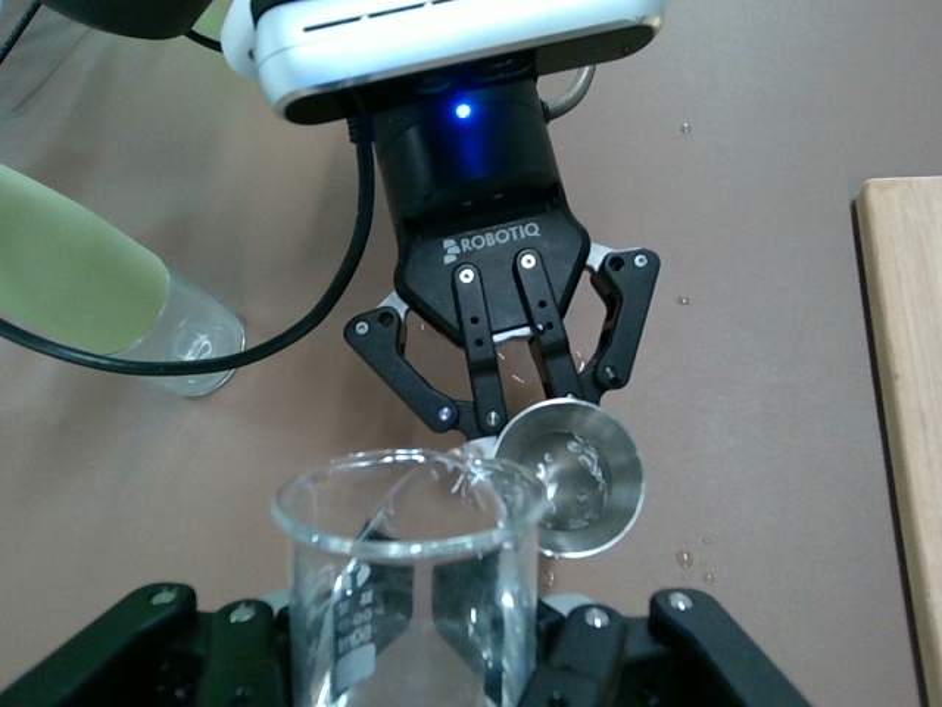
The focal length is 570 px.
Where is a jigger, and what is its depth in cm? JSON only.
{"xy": [577, 475], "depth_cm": 19.0}
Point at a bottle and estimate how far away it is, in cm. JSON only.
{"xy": [89, 280], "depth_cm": 29.7}
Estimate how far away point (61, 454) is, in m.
0.417
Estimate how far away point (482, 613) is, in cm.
10.1
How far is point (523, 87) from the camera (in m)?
0.195
